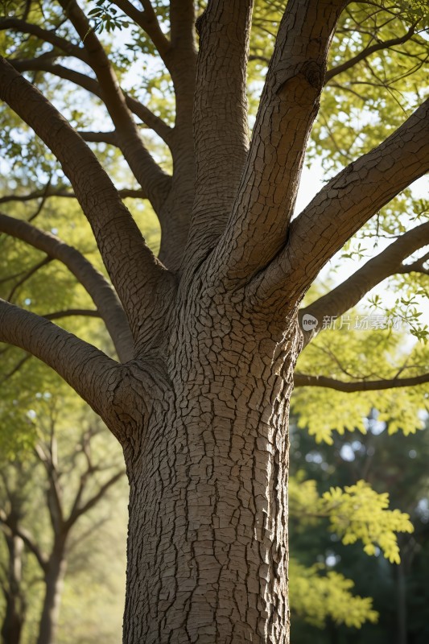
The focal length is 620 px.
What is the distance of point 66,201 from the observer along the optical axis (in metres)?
11.7

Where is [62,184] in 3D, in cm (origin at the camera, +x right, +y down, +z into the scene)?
(-184, -166, 750)

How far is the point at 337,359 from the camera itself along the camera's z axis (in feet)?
18.6

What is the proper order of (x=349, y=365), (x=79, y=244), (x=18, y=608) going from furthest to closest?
(x=18, y=608) > (x=79, y=244) > (x=349, y=365)

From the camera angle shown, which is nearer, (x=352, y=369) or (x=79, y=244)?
(x=352, y=369)

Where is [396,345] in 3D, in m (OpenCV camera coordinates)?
(2.00, 0.26, 6.80)

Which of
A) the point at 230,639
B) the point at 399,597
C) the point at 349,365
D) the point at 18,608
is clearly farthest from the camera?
the point at 399,597

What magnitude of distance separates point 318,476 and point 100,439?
11.0 metres

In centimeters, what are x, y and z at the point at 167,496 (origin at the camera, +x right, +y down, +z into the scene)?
(-20, 76, 272)

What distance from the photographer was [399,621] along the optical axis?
792 inches

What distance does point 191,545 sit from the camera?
2559 millimetres

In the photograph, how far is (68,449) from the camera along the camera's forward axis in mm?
17391

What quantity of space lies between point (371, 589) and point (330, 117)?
1873 centimetres

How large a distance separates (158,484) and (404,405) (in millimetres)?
3892

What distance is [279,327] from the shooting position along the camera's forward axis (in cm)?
296

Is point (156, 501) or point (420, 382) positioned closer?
point (156, 501)

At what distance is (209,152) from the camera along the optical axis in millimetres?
3744

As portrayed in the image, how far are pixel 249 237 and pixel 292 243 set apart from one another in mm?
194

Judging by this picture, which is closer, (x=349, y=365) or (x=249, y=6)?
(x=249, y=6)

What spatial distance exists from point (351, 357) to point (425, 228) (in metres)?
2.14

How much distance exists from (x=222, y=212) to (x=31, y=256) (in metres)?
6.40

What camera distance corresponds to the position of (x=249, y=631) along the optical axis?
2.43m

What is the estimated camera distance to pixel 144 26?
4.61 meters
